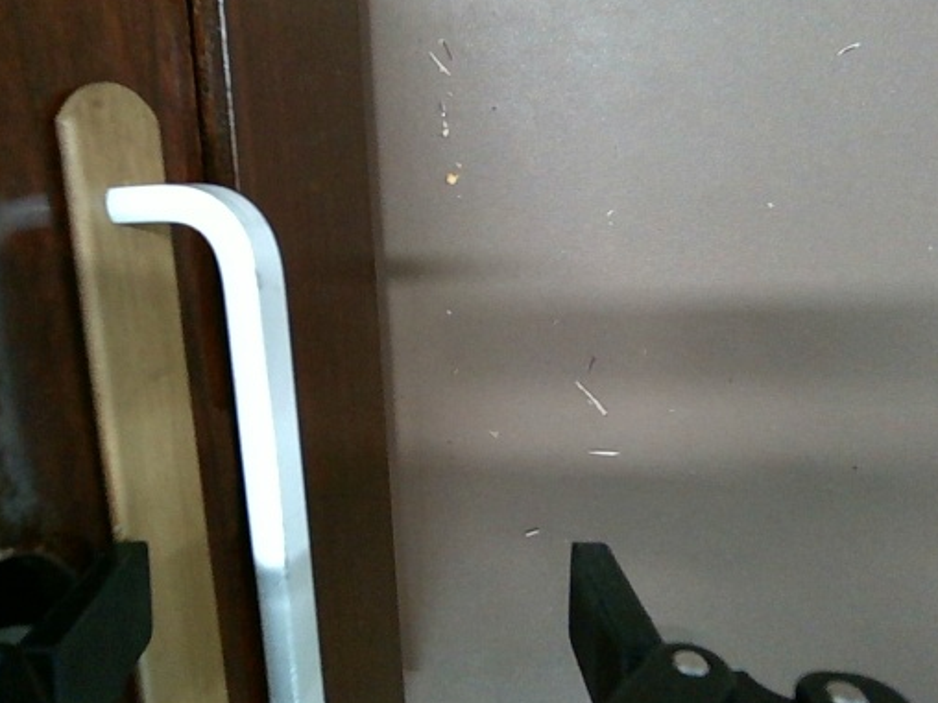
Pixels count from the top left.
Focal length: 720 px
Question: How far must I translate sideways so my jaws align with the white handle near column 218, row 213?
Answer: Roughly 2.5cm to the left for the white handle near column 218, row 213.

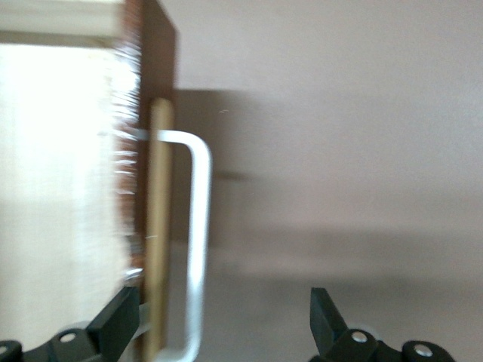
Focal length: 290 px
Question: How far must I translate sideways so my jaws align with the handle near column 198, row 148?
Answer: Roughly 1.9cm to the left for the handle near column 198, row 148.

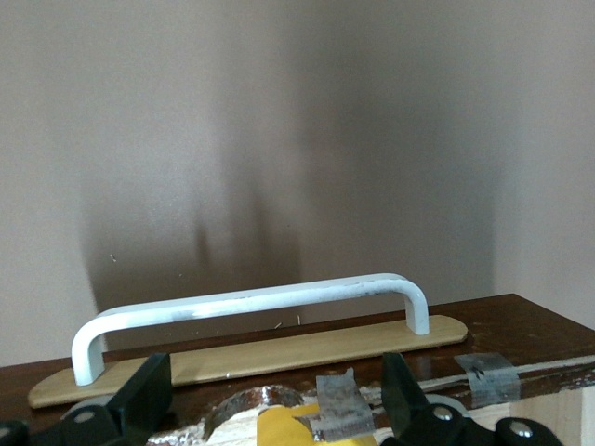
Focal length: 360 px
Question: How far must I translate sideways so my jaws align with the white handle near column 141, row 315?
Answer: Roughly 6.1cm to the left for the white handle near column 141, row 315.

